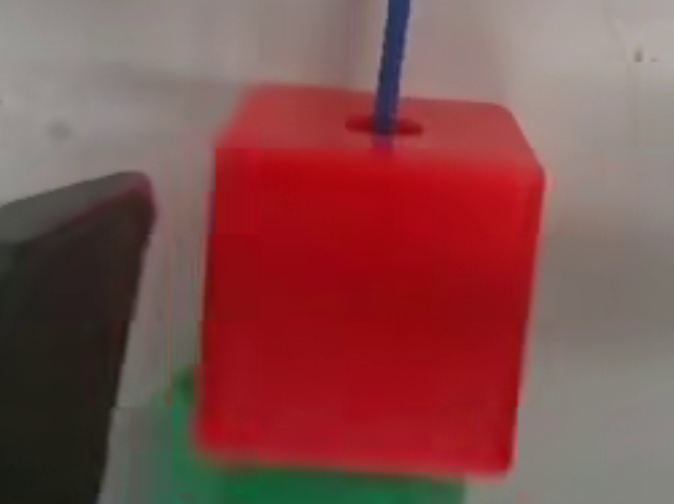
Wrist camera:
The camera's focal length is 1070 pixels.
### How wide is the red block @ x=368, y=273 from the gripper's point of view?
approximately 27mm

